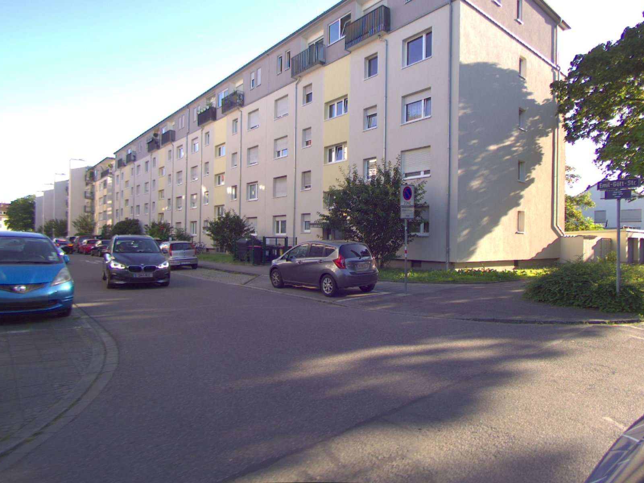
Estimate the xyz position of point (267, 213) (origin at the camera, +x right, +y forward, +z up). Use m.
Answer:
(-4.06, 29.84, 2.02)

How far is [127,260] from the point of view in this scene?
38.9 ft

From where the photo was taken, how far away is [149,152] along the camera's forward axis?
51.6 m

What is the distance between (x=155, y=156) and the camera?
4968cm

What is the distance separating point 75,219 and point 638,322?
88.7 metres

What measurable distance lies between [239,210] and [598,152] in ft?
81.7

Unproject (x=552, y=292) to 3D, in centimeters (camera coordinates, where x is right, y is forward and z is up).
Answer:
(585, 1029, -124)

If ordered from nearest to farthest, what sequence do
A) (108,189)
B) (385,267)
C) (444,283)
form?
(444,283) → (385,267) → (108,189)

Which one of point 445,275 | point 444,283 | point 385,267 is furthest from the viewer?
point 385,267

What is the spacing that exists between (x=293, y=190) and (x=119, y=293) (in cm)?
1772

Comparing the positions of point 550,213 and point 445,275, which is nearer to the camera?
point 445,275

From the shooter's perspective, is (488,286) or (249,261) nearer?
(488,286)

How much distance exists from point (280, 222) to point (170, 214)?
22.2m

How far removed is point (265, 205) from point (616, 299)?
2389 centimetres

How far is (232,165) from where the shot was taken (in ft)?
113

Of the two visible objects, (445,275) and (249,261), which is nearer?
(445,275)

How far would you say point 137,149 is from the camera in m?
56.5

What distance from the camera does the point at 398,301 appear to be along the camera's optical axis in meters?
10.3

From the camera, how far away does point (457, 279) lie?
1415cm

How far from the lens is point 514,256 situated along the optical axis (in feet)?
70.4

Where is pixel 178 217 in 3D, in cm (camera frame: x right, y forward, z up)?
(-1575, 4355, 252)

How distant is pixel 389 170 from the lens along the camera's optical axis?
68.6ft

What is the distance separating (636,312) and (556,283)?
1716 millimetres
